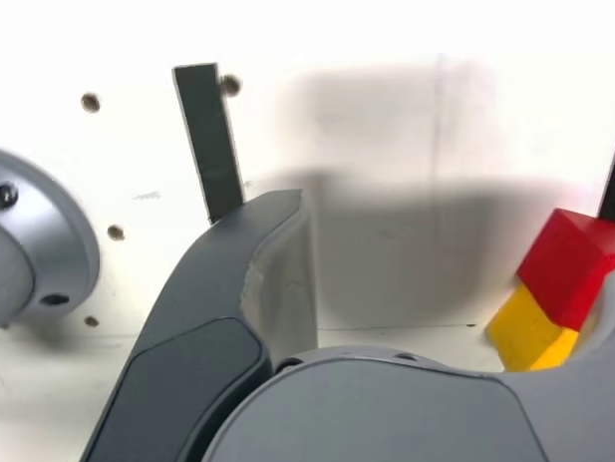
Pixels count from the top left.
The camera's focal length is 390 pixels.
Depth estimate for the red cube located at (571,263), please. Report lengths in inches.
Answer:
6.7 inches, roughly.
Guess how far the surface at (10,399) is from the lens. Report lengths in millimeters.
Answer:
It's 278 millimeters away.
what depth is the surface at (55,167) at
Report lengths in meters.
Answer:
I'd say 0.187 meters.
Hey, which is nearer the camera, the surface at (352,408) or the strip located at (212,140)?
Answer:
Should be the surface at (352,408).
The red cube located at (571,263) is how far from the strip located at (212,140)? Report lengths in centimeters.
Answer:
Just about 16.9 centimeters.
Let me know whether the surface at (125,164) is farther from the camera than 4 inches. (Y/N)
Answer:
Y
